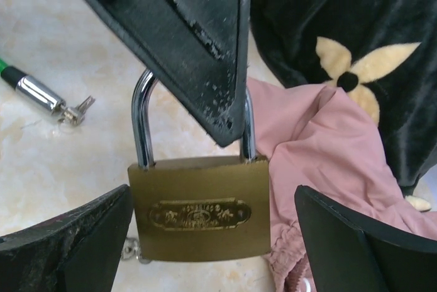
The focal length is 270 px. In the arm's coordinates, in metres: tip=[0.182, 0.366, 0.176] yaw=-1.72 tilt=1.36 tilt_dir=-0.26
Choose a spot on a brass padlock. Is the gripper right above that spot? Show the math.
Brass padlock: at (201, 215)
Going straight down, the gripper lands at: (216, 190)
Error right in the picture ≈ -0.013 m
Error up in the picture ≈ -0.017 m
Picture right, in the arm's axes = (cos(yaw), sin(yaw)) = (cos(-1.72), sin(-1.72)) = (-0.149, -0.989)
Picture up, in the arm's axes = (-sin(yaw), cos(yaw)) = (0.989, -0.149)
Move = error right × picture right + error up × picture up = -0.013 × (-0.149, -0.989) + (-0.017) × (0.989, -0.149) = (-0.015, 0.015) m
Goal = tip + move = (0.182, 0.366) + (-0.015, 0.015) = (0.167, 0.381) m
Length of the move = √((-0.015)² + 0.015²) = 0.021 m
Lined up (within 0.02 m)? 0.021 ≥ 0.02, so no
